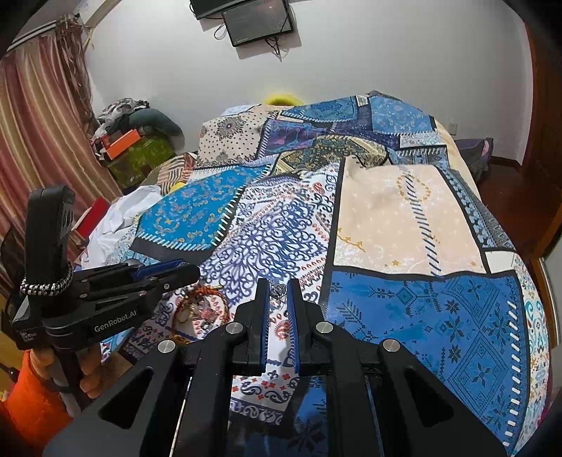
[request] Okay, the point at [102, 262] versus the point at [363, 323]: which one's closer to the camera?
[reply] the point at [363, 323]
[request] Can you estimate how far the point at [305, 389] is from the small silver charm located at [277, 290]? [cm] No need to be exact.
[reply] ~8 cm
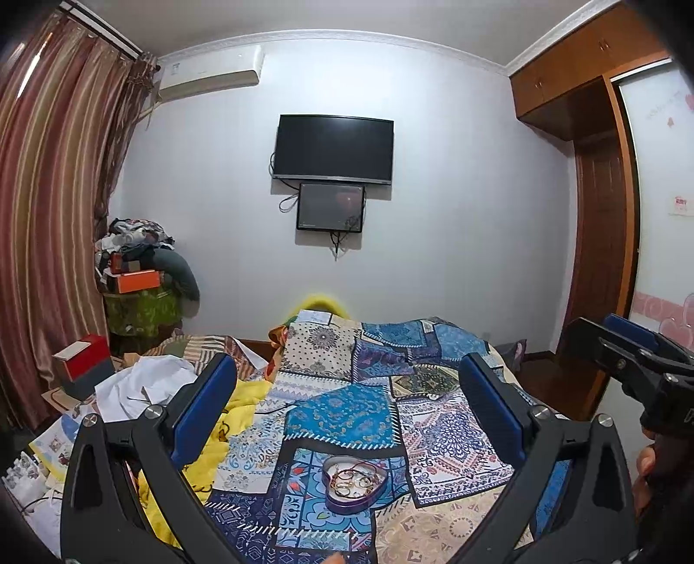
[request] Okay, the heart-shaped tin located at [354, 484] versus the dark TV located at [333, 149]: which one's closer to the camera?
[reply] the heart-shaped tin
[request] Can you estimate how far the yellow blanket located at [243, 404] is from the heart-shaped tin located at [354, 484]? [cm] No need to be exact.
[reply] ~39 cm
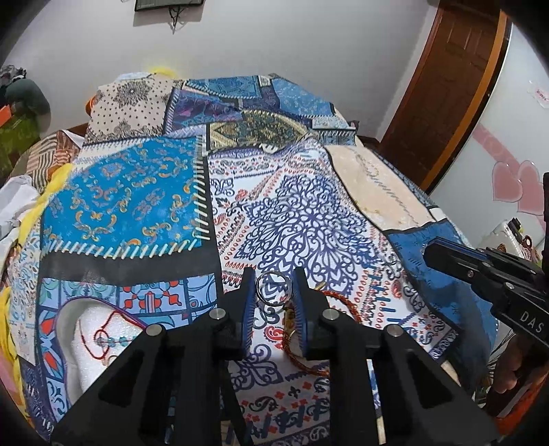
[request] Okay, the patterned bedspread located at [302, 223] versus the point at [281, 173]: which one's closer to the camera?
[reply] the patterned bedspread located at [302, 223]
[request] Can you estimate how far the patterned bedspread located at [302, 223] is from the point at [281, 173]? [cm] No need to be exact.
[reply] ~8 cm
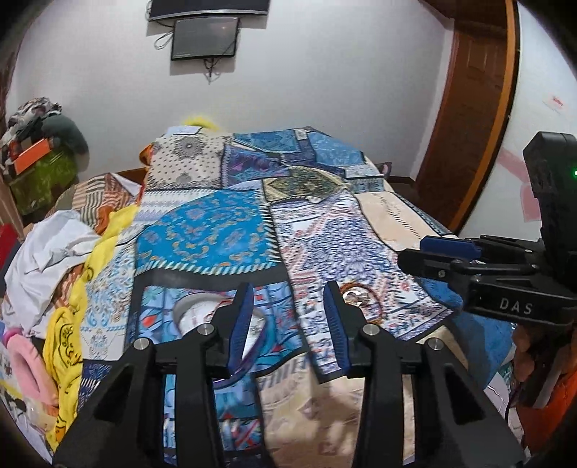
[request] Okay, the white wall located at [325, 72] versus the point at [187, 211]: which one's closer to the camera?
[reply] the point at [187, 211]
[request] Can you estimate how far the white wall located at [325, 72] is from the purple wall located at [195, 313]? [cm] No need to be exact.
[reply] ~164 cm
